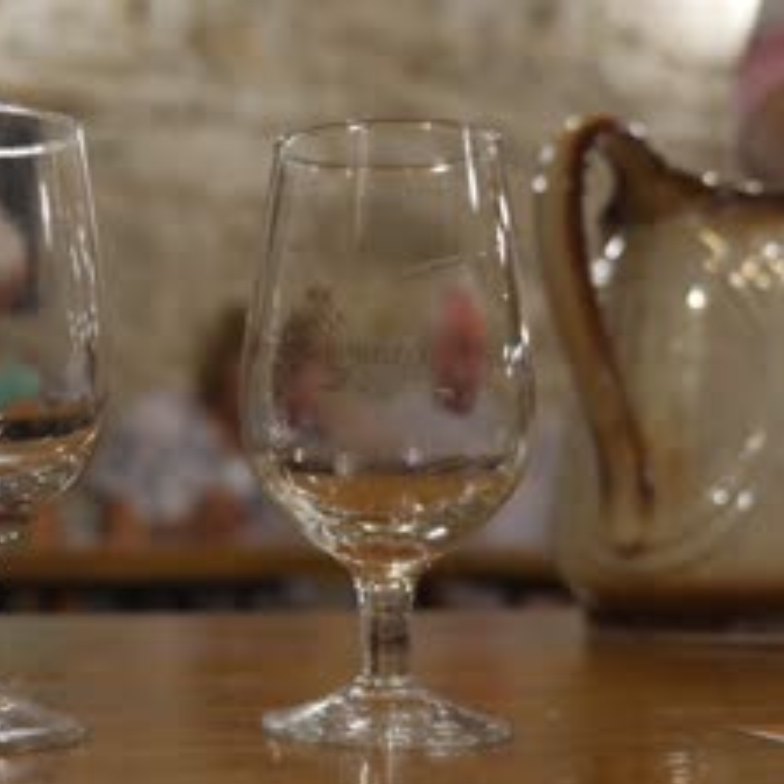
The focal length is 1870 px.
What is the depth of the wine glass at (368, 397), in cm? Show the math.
Opposite edges: (384, 118), (384, 751)
Real size ≈ 17.9 cm
Apparent size = 751 - 118 = 633 px
Distance = focal length * real size / apparent size = 1870 * 17.9 / 633 = 52.9 cm
